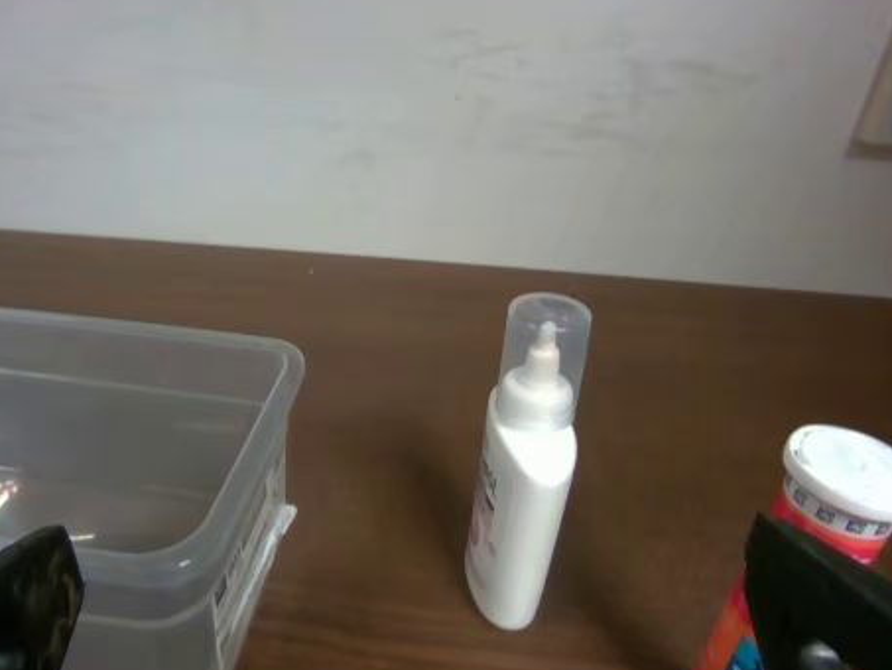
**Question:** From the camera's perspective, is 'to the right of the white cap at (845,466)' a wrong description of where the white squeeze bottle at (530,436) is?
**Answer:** yes

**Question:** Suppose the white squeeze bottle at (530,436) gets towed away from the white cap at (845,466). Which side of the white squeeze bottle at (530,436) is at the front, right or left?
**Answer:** left

